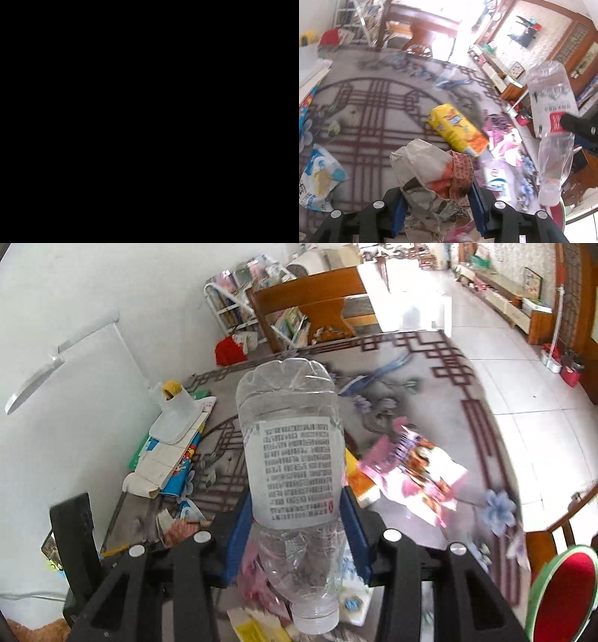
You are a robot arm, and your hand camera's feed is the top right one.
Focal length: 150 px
Let me check the distance from the yellow snack packet near 456,128 to the crumpled paper bag near 425,171.
21.8 centimeters

What distance separates point 348,38 from point 436,92?
77.5 centimeters

How far would I have to move to get from point 473,135 to point 432,15 in a straight line?
53.4 centimeters

What depth does the camera see the yellow snack packet near 456,128 at?
29.9 centimeters

Tell me the distance from the viewpoint to point 525,107.
233.1 centimeters

Camera-to-crumpled paper bag near 425,171 range?
8.4 centimeters

What's the distance to point 464,146 from the camera position?
28.1 centimeters

